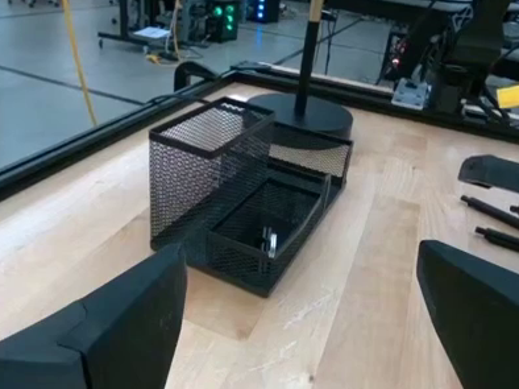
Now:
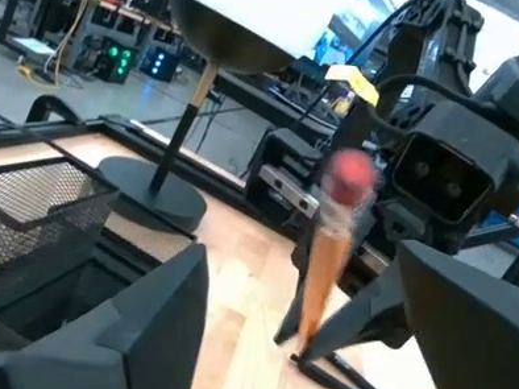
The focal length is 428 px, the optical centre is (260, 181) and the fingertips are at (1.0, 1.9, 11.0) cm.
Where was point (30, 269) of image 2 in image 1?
[225, 199]
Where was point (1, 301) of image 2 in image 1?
[215, 221]
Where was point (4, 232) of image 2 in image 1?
[201, 163]
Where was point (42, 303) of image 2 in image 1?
[245, 217]
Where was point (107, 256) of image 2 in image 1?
[281, 173]
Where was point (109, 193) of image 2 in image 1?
[269, 115]
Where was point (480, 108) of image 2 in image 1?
out of view
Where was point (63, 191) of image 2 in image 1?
[230, 127]
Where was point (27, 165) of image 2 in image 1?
[197, 111]
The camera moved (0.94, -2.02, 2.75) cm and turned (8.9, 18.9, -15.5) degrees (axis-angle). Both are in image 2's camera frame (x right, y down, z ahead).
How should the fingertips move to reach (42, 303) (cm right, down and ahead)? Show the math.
Match in image 1: (245, 217)
Lens distortion: small
Without the rotation = (245, 217) rotated by (-8.9, -18.9, 15.5) degrees = (76, 264)
Parallax in y = 264 - 303 = -39 px
Pixels from centre = 264 - 181 = 83 px
Depth = (focal length * move down - pixels from centre * move ahead) / parallax = (428 * (-2.02) - 83 * 2.75) / (-39) = (-864.56 - 228.25) / (-39) = -1092.81 / (-39) = 28.0 cm
Right of the camera: about -14.4 cm
Down from the camera: about 8.1 cm
From the fingertips = (right, down, depth) - fingertips = (-14.4, 8.1, 28.0) - (1.0, 1.9, 11.0) = (-15.4, 6.2, 17.0) cm
Is that point where the fingertips would close? no
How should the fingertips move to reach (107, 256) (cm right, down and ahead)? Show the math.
Match in image 1: (281, 173)
Lens distortion: small
Without the rotation = (281, 173) rotated by (-8.9, -18.9, 15.5) degrees = (130, 227)
Parallax in y = 227 - 256 = -29 px
Pixels from centre = 227 - 181 = 46 px
Depth = (focal length * move down - pixels from centre * move ahead) / parallax = (428 * (-2.02) - 46 * 2.75) / (-29) = (-864.56 - 126.5) / (-29) = -991.06 / (-29) = 34.2 cm
Right of the camera = (x - centre x) * depth / focal length = (107 - 260) * 34.2 / 428 = -12.2 cm
Down from the camera = (y - centre y) * depth / focal length = (256 - 181) * 34.2 / 428 = 6.0 cm
From the fingertips = (right, down, depth) - fingertips = (-12.2, 6.0, 34.2) - (1.0, 1.9, 11.0) = (-13.2, 4.1, 23.2) cm
Is that point where the fingertips would close? no
